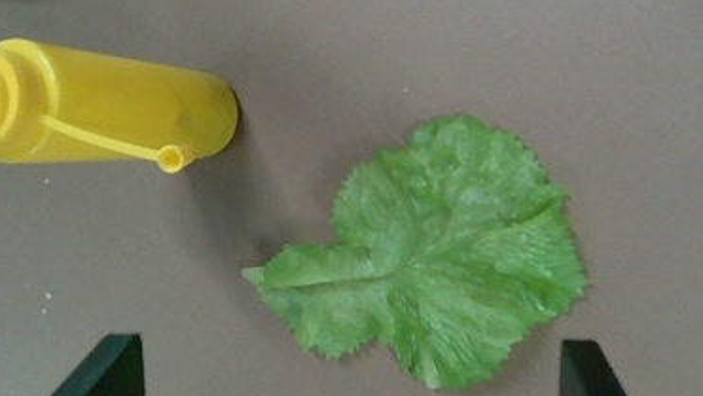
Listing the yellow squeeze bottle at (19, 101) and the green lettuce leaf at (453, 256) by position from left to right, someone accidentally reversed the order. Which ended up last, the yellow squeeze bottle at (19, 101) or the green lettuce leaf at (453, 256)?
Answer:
The yellow squeeze bottle
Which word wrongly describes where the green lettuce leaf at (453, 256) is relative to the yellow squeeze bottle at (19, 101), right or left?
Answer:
Left
